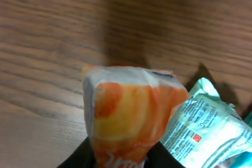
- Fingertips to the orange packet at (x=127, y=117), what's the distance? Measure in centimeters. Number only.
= 3.7
